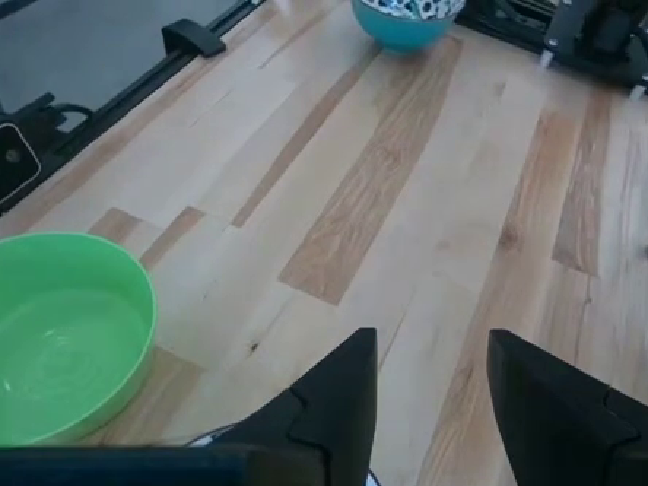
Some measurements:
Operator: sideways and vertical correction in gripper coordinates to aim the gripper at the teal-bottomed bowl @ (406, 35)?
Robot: Right 0.4 in / up 4.1 in.
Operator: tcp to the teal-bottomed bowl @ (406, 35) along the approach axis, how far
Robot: About 16.1 in.
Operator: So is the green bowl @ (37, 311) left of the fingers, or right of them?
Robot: Left.
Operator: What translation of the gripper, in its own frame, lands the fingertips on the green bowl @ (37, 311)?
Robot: Left 8.7 in / down 2.7 in / forward 6.3 in.
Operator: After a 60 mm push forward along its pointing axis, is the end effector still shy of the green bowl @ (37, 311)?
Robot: Yes.
